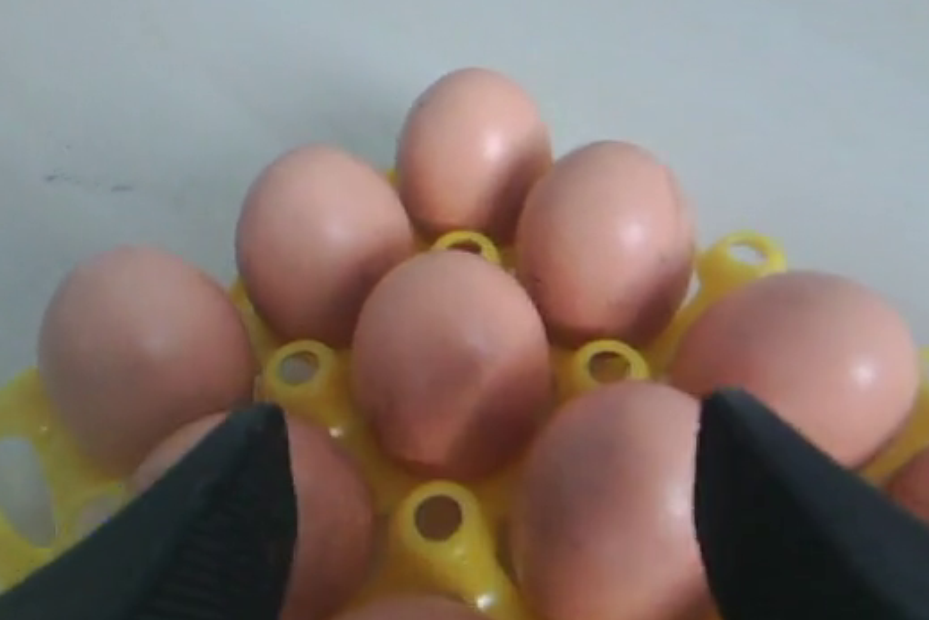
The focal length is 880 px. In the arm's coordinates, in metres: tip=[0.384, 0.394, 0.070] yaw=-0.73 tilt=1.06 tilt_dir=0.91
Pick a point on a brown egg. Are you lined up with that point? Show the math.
Brown egg: pixel (144, 341)
Spot straight below the gripper: (512, 582)
Gap right in the image ≈ -0.073 m
Gap up in the image ≈ 0.044 m
Image right, in the arm's axes = (cos(yaw), sin(yaw)) = (cos(-0.73), sin(-0.73)) = (0.745, -0.667)
Image up, in the arm's axes = (-sin(yaw), cos(yaw)) = (0.667, 0.745)
Move = gap right × image right + gap up × image up = -0.073 × (0.745, -0.667) + 0.044 × (0.667, 0.745) = (-0.025, 0.081) m
Goal = tip + move = (0.384, 0.394) + (-0.025, 0.081) = (0.359, 0.475) m
Length of the move = √((-0.025)² + 0.081²) = 0.085 m
Lined up (within 0.02 m)? 0.085 ≥ 0.02, so no
